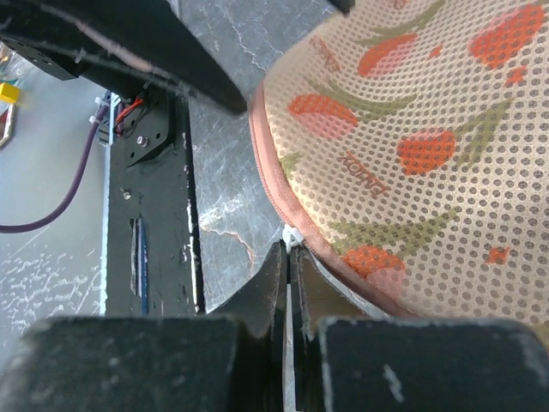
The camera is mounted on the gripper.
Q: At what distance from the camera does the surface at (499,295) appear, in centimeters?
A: Estimated at 10.0 cm.
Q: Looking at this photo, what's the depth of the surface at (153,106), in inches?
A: 14.6 in, roughly.
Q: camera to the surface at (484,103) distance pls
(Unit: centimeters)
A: Estimated at 11.5 cm.
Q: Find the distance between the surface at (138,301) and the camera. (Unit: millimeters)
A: 312 mm from the camera.
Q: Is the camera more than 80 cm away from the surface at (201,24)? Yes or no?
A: No
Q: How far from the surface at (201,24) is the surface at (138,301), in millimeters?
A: Around 273 mm.
